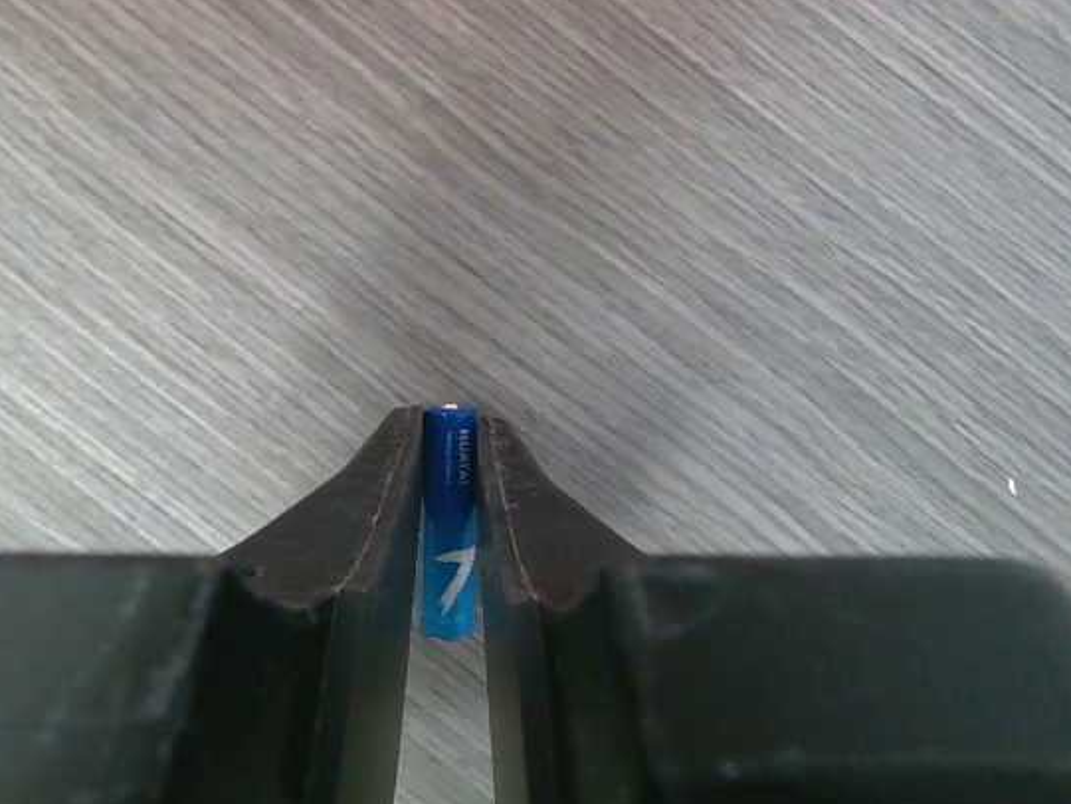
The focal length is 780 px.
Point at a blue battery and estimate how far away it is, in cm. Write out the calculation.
Position in the image: (450, 521)
Opposite edges: (448, 404), (448, 640)
Size in pixels = 640 - 404 = 236 px
Real size ≈ 4.5 cm
Distance = focal length · real size / size in pixels = 780 · 4.5 / 236 = 14.9 cm
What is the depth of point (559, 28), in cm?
15.2
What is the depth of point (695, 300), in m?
0.152
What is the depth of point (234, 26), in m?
0.151
